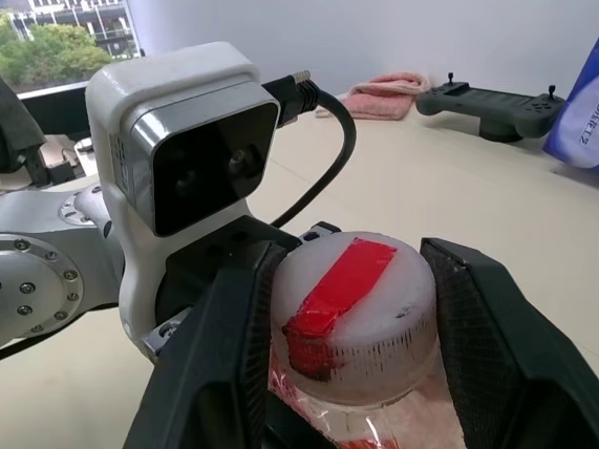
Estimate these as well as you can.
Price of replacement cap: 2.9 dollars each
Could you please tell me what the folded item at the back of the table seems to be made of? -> It seems to be made of soft fabric, like a towel or cloth.
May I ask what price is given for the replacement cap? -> The replacement cap is priced at 2.9 dollars each.
Which of the spot at (x=121, y=126) and the spot at (x=344, y=351) is the camera farther from? Format: JSON -> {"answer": "spot at (x=121, y=126)"}
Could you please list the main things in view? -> In view are a robot arm with a camera and black cable, black gripper fingers, a whitish cap with a red strip, a pink cloth, a black controller-like device, a blue package, a table and a window.
Could you estimate how far the whitish cap located at (x=356, y=309) is from the camera (cm)? Roughly is fine. Format: JSON -> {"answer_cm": 8}
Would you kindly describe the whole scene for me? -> A robot arm with a camera mounted on it is seen close up over a pale tabletop, with dark gripper fingers around an object in the foreground. A few other items rest toward the back of the table near a plain, light-coloured wall. A window at the upper left shows greenery and a building outside.
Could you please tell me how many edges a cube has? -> Twelve edges
